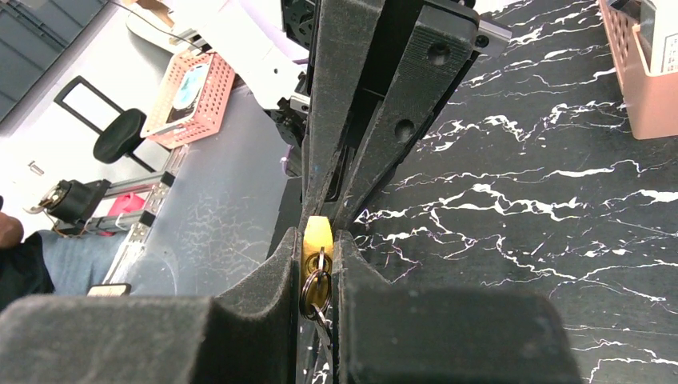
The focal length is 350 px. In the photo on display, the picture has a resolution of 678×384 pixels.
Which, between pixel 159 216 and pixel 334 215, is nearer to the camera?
pixel 334 215

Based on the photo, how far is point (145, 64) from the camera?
225.1 cm

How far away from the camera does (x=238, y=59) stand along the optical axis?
0.432 m

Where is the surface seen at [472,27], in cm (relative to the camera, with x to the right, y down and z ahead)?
(4.7, -6.0, 12.2)

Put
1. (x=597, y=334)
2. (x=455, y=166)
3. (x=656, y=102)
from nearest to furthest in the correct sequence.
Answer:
(x=597, y=334) → (x=656, y=102) → (x=455, y=166)

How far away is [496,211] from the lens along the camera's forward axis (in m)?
0.394

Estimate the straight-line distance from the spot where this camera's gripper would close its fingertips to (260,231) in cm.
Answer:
44.7

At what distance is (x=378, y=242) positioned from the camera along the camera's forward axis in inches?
17.75

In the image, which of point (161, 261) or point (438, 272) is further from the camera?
point (161, 261)

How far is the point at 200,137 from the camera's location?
869 mm

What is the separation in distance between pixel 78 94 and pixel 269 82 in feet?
6.193

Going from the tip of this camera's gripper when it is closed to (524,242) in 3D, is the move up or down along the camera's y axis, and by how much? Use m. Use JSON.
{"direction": "down", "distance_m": 0.031}

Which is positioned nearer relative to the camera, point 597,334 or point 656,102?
point 597,334

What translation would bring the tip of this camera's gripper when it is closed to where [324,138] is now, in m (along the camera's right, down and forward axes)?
(0.001, -0.042, 0.002)

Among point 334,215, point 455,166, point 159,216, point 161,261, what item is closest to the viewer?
point 334,215

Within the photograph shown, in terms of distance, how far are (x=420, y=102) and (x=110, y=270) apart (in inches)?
33.43

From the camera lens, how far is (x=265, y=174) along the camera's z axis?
657 mm

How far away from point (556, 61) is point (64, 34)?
8.105 feet

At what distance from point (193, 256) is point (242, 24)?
417mm

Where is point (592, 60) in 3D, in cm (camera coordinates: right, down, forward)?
(32.0, -17.1, 43.4)

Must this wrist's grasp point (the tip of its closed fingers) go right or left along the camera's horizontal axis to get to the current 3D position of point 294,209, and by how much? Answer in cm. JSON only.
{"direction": "left", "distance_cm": 6.5}

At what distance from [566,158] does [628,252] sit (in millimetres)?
119

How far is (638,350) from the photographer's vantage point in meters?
0.275

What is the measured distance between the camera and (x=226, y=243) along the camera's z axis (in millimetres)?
607

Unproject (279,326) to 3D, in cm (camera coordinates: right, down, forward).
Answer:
(-1.3, 2.7, 7.2)

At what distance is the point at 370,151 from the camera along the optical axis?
15.0cm

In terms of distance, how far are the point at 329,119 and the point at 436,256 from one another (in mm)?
298
